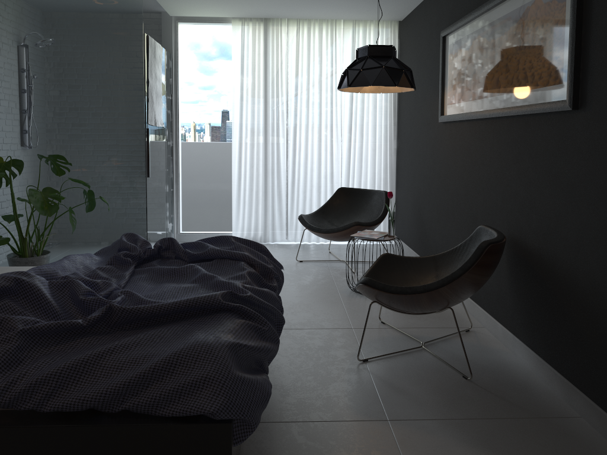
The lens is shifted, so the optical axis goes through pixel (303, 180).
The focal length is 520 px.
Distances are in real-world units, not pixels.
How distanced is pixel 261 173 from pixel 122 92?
6.02 ft

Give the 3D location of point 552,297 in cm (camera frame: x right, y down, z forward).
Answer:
(121, 57, 255)

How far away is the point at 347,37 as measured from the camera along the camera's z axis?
5.77 metres

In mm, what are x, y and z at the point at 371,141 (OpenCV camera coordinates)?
(771, -445, 5894)

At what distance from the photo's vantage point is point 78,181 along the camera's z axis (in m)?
4.52

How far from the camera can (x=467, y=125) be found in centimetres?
370

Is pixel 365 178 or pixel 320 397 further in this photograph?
pixel 365 178

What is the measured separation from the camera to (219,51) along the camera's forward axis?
19.2ft

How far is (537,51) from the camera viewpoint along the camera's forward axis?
106 inches

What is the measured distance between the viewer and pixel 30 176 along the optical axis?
4.63 metres

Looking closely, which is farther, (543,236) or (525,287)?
(525,287)

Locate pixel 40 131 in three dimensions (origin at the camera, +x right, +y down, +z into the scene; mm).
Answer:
(-2315, -431, 4600)

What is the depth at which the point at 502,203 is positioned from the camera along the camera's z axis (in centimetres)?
312

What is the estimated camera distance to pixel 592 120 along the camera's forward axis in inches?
87.8

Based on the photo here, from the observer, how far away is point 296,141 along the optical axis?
581 centimetres

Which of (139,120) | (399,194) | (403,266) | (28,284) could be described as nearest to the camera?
(28,284)

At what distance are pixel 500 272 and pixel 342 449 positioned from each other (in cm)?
160

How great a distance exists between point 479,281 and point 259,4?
3.52m

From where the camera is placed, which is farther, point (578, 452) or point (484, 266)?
point (484, 266)

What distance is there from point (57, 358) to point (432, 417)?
1531mm

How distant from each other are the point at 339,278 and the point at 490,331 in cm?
151

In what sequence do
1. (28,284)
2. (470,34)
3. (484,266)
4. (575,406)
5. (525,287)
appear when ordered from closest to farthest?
(28,284)
(575,406)
(484,266)
(525,287)
(470,34)

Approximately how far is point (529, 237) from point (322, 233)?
2223 millimetres
